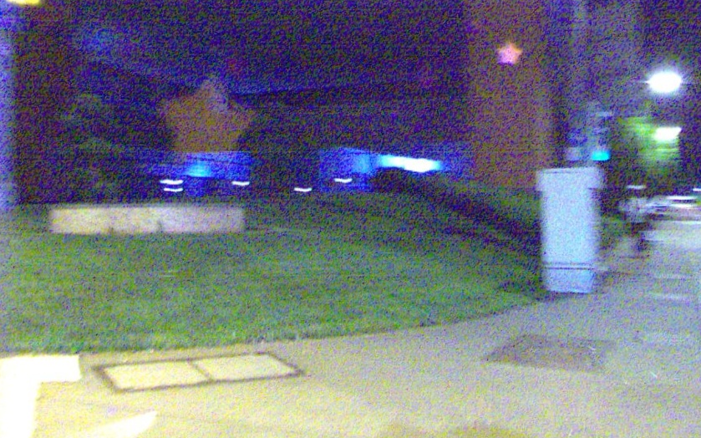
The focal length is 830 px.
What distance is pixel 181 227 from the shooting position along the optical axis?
39.4 feet

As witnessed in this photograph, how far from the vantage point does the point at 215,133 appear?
196 ft

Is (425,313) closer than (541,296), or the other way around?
(425,313)

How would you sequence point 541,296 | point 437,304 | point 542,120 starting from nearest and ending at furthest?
1. point 437,304
2. point 541,296
3. point 542,120

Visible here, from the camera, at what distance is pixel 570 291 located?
12785 millimetres

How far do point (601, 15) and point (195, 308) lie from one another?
43.9ft

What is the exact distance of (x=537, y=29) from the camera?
37.5 m

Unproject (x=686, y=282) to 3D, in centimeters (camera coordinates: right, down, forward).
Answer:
(578, 103, 1467)

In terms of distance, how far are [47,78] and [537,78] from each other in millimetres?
28548

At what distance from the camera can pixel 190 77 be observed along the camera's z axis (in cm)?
6336

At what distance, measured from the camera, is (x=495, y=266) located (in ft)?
49.4

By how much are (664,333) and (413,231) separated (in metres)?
9.80

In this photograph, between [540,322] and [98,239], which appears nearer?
[540,322]

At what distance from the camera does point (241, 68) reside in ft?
197

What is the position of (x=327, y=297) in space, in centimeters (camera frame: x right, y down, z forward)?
(-27, 85, 950)

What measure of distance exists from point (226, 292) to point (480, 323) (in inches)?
112

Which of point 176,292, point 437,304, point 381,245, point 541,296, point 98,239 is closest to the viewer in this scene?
point 176,292

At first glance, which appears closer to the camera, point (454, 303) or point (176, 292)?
point (176, 292)

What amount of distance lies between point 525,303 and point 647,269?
23.6ft

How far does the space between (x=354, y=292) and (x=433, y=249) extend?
6.25 metres

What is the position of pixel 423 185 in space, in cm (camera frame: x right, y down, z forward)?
(224, -99, 2595)

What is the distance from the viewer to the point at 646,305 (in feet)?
36.7

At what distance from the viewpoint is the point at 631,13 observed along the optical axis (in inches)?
709
